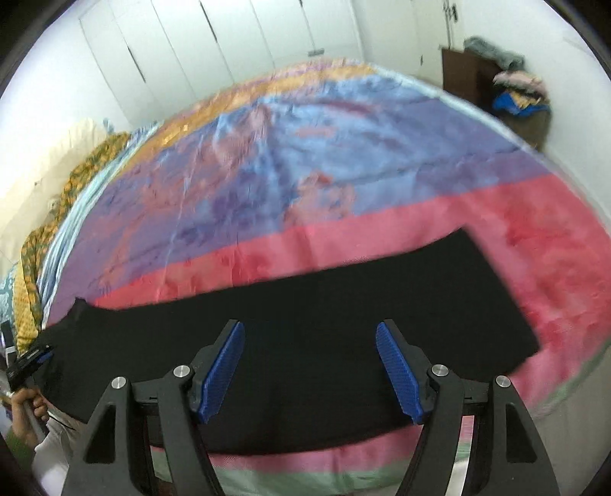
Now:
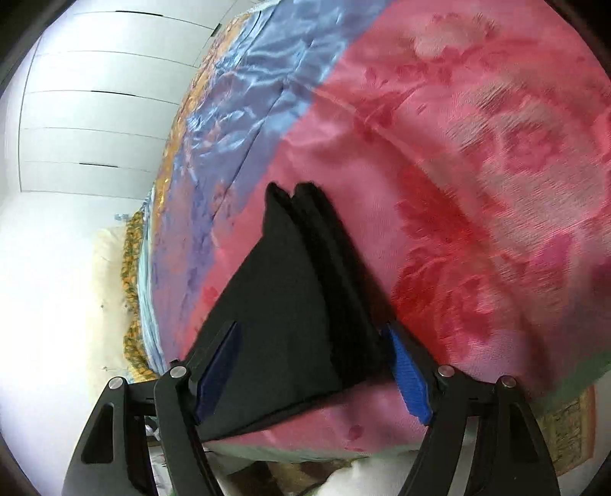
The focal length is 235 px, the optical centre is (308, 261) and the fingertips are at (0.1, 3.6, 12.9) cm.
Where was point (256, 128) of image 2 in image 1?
[406, 164]
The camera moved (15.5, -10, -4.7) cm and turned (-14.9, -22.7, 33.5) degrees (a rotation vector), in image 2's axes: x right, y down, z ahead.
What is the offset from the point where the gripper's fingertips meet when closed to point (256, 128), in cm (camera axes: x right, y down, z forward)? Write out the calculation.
Same point in image 1: (406, 164)
Lens distortion: too large to triangulate
Depth ≈ 21.9 cm
Right of the camera ≈ -5.7 cm
Down from the camera ≈ -14.4 cm
From the fingertips = (right, down, depth) − fingertips = (-5.7, -14.4, 21.9) − (0.1, 3.6, 12.9) = (-5.8, -18.0, 9.0) cm
Between the fingers? no
